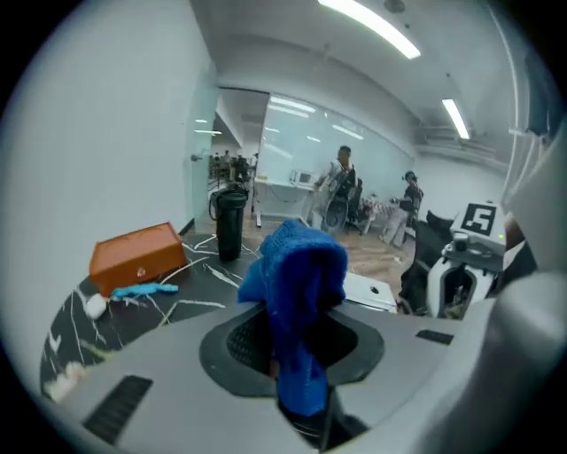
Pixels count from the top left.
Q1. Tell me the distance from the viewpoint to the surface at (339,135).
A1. 226.3 centimetres

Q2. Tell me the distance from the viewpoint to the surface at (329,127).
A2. 217.6 centimetres

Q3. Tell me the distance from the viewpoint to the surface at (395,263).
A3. 182.1 centimetres

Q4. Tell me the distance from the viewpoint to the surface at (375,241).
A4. 248.7 centimetres

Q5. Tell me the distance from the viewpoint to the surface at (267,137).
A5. 212.4 centimetres

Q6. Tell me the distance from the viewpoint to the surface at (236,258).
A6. 39.0 centimetres

